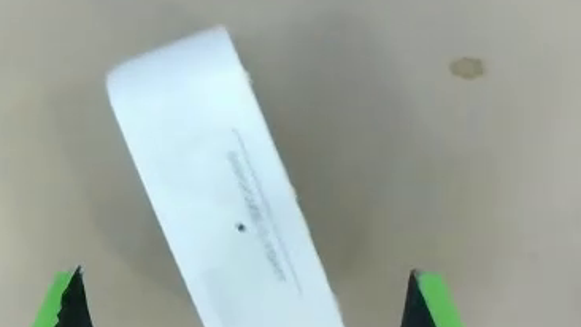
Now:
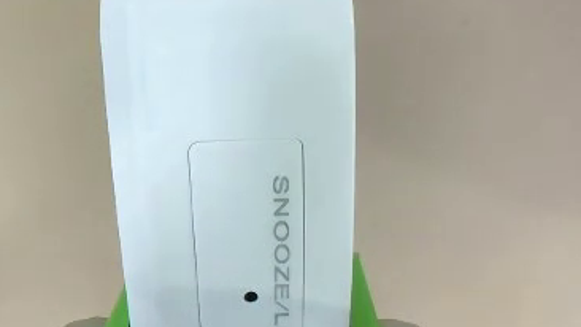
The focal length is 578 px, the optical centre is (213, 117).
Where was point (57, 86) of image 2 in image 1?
[1, 184]
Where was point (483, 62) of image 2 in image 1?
[548, 303]
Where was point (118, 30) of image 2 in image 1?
moved
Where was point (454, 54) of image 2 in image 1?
[519, 288]
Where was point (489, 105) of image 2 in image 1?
out of view
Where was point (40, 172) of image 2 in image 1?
out of view
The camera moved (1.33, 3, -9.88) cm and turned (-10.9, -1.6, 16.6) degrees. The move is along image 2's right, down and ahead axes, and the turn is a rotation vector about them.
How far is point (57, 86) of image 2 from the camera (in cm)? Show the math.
Match in image 1: (1, 184)
Lens distortion: too large to triangulate
Estimated depth: about 38.3 cm
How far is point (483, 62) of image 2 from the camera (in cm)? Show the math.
Match in image 1: (548, 303)
Lens distortion: too large to triangulate
Estimated depth: about 35.2 cm
